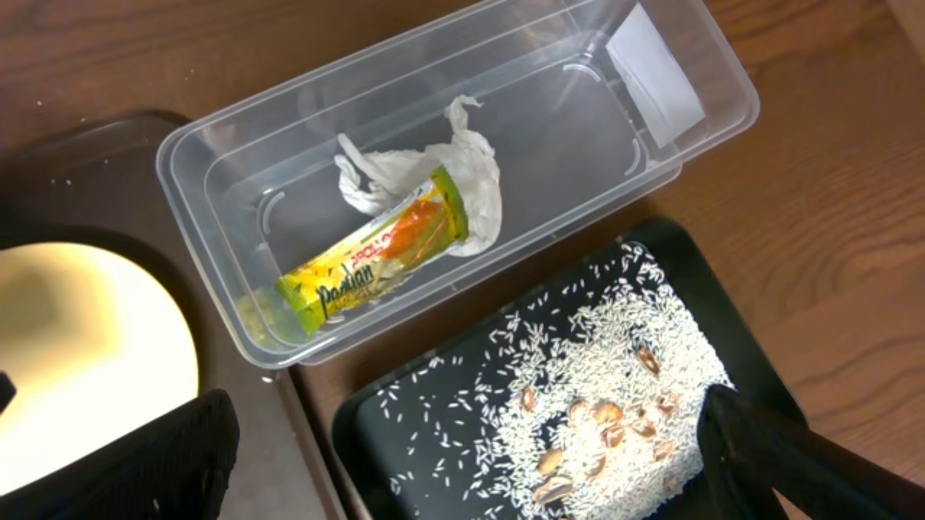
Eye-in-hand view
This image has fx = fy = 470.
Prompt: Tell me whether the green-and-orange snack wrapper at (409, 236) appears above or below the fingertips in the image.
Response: Above.

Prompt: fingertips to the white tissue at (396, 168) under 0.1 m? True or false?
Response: False.

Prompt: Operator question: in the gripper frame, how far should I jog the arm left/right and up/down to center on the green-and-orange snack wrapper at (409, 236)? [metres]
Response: Left by 0.032 m, then down by 0.041 m.

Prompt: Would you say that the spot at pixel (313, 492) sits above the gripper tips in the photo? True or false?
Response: False.

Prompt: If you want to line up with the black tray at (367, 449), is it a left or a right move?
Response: Left.

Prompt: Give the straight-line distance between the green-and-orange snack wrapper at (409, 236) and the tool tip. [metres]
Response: 0.214 m.

